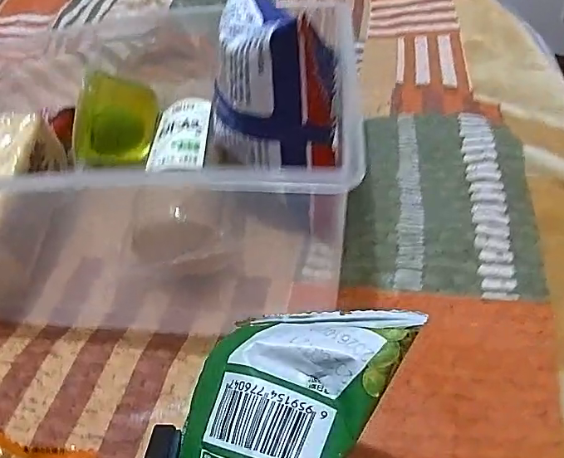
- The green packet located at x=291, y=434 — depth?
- around 8.0 cm
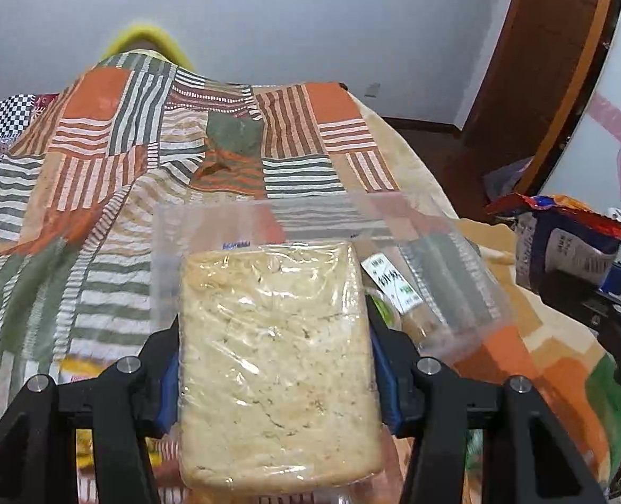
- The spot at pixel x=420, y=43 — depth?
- around 157.9 cm
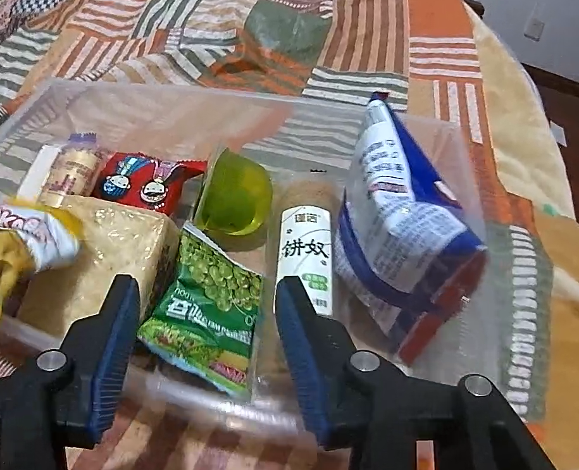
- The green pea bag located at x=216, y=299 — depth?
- around 13.2 cm
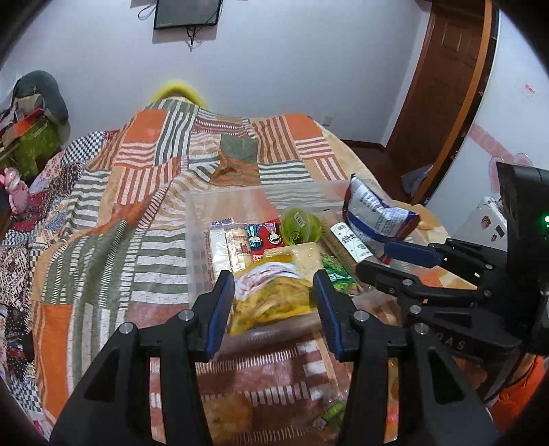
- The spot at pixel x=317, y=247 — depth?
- around 20.1 cm
